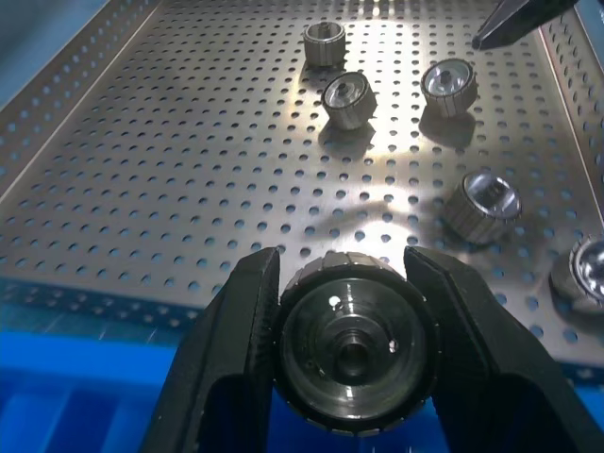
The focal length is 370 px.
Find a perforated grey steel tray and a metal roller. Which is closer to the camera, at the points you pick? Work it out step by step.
Perforated grey steel tray: at (171, 148), depth ~ 29.0 cm
Metal roller: at (483, 205), depth ~ 20.5 cm
Comparison: 20.5 < 29.0
Closer to the camera: metal roller
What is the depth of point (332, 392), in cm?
7.9
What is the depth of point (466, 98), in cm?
26.1
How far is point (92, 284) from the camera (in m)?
0.227
